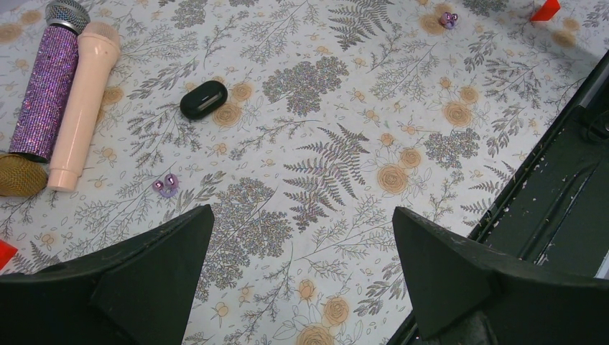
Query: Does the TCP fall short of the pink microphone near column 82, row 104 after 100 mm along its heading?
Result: yes
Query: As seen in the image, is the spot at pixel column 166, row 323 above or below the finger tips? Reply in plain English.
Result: The spot at pixel column 166, row 323 appears below the finger tips in the image.
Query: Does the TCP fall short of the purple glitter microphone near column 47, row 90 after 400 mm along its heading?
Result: no
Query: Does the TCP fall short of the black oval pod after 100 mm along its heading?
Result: yes
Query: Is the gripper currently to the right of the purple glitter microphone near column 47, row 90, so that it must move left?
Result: yes
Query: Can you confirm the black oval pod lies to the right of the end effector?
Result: no
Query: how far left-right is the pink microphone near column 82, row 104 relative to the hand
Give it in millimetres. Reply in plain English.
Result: The lateral move that lines the hand up with the pink microphone near column 82, row 104 is 277 mm left.
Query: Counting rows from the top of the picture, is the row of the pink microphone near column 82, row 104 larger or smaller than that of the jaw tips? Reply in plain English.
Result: The row number is smaller for the pink microphone near column 82, row 104.
